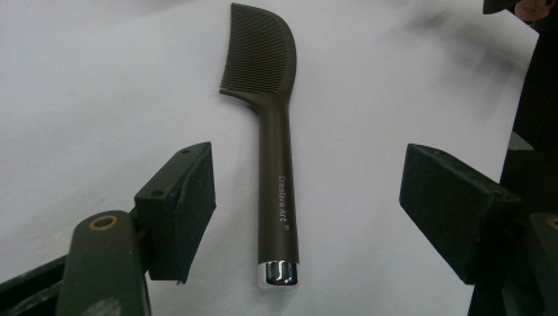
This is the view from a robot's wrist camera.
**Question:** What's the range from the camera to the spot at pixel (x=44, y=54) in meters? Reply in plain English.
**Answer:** 0.162m.

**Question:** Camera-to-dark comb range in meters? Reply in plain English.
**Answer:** The camera is 0.174m from the dark comb.

